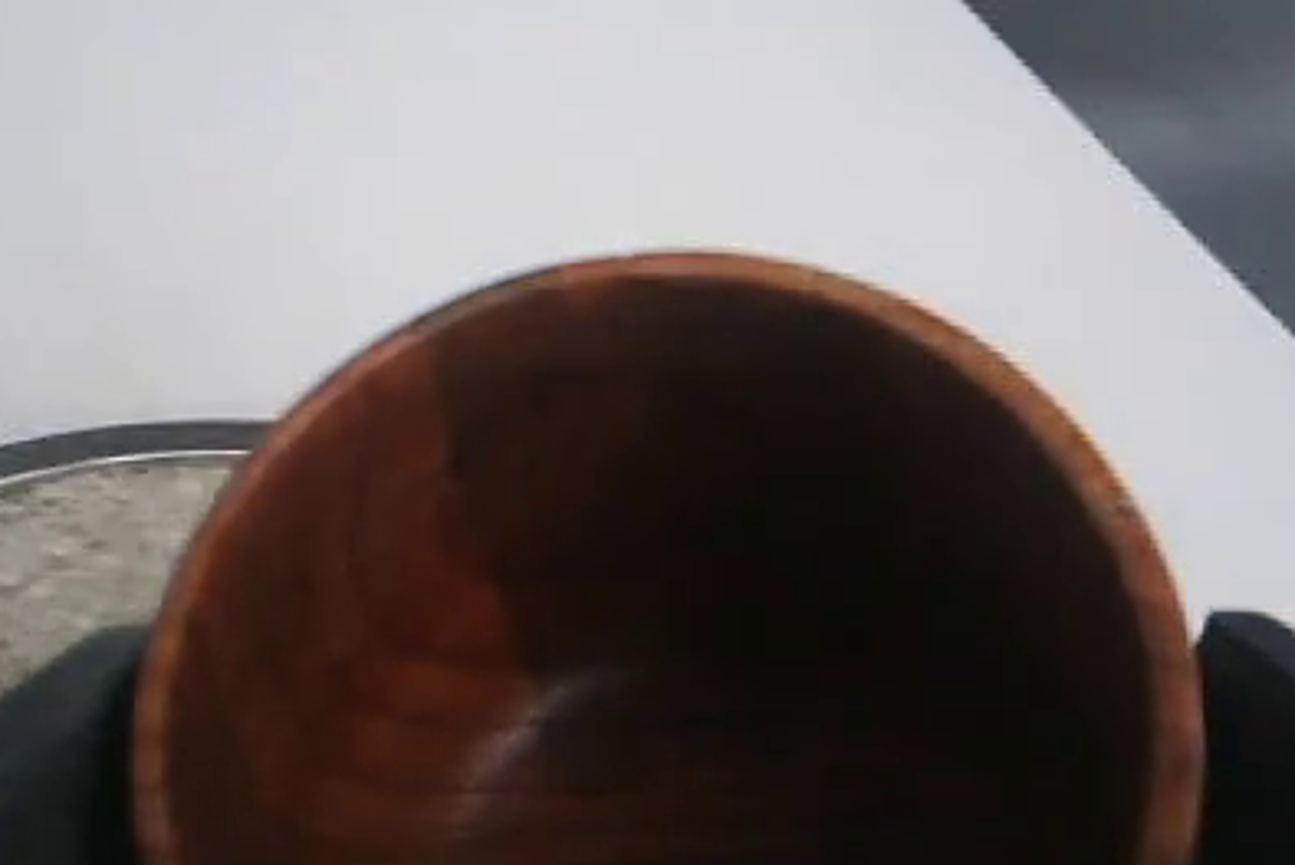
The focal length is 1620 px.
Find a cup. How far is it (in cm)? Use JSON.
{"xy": [672, 702], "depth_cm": 15.4}
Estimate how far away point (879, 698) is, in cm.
14.7
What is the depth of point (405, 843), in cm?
14.1
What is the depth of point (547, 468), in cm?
13.8
